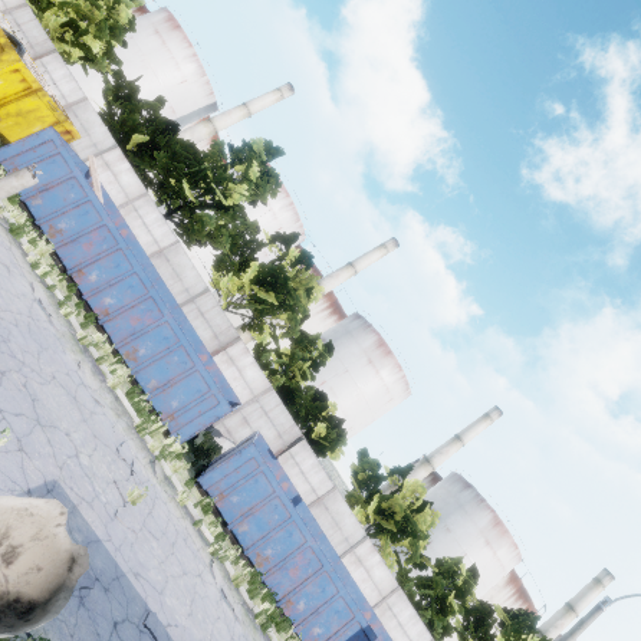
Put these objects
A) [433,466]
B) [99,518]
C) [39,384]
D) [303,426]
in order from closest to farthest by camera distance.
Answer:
[99,518] < [39,384] < [303,426] < [433,466]

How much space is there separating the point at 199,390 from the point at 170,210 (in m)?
14.8

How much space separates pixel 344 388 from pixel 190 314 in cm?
3219

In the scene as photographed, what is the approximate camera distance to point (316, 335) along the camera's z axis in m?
31.2

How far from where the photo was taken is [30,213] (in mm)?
16645

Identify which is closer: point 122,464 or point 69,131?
point 122,464

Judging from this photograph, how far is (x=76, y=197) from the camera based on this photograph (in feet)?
54.8

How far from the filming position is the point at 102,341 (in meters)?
15.6

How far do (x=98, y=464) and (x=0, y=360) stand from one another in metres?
2.86

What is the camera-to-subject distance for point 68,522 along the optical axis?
26.5 ft

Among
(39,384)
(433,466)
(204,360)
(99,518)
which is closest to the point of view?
(99,518)

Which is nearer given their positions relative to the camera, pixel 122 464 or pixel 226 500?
pixel 122 464

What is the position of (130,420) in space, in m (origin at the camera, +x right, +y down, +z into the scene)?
(-5.40, 2.86, 13.89)

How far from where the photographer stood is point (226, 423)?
22.9m

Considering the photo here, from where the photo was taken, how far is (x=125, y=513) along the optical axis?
32.9ft

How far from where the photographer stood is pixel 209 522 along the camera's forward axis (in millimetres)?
14729

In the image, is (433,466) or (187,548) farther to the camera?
(433,466)

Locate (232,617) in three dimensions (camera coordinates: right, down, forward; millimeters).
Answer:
(-2170, 7477, 11978)

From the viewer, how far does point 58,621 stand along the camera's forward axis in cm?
650

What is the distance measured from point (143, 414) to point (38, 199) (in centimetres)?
847

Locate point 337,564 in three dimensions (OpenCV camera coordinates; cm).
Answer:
(78, 1038, 1978)

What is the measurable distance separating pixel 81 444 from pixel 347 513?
15.7m

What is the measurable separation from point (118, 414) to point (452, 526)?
5005cm
